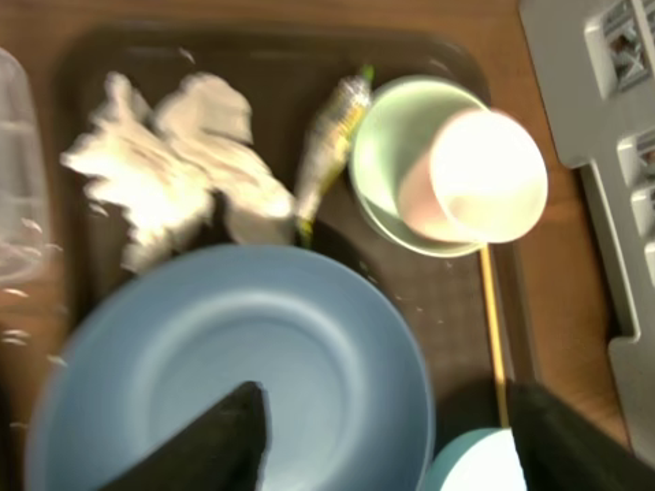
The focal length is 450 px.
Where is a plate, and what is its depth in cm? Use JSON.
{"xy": [259, 313], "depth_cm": 27.5}
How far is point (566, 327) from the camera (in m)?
0.36
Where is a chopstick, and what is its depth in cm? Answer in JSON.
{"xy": [488, 287], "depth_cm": 33.3}
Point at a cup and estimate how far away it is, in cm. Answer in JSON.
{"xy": [473, 189], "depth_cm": 28.3}
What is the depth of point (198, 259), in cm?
24.0
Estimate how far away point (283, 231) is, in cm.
28.7
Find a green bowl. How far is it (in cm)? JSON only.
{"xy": [419, 100], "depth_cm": 30.7}
